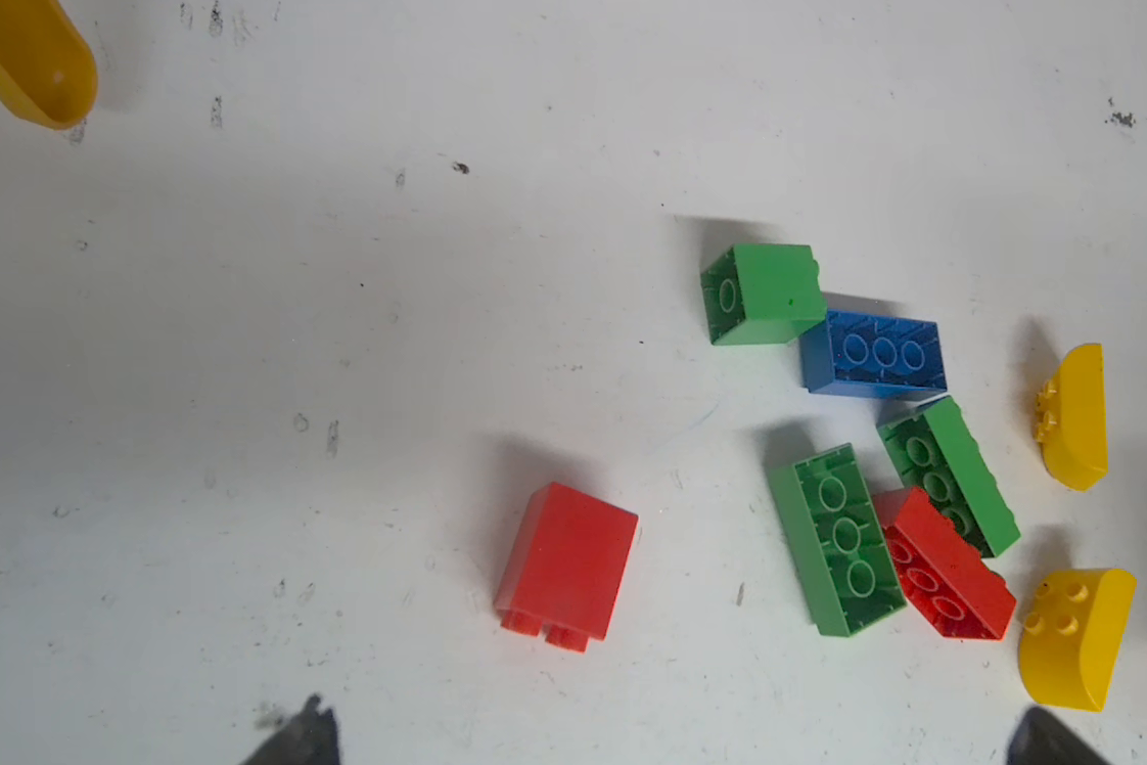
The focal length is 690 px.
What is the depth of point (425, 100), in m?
0.277
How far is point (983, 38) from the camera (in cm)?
44.6
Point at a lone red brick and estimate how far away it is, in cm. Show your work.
Position in the image: (566, 563)
Edges: (512, 549), (620, 586)
Apparent size = √((620 - 512)² + (586 - 549)²) = 114 px
Actual size ≈ 3.6 cm
Distance from the camera = focal length · actual size / apparent size = 690 · 3.6 / 114 = 21.8 cm
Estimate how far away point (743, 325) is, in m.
0.279
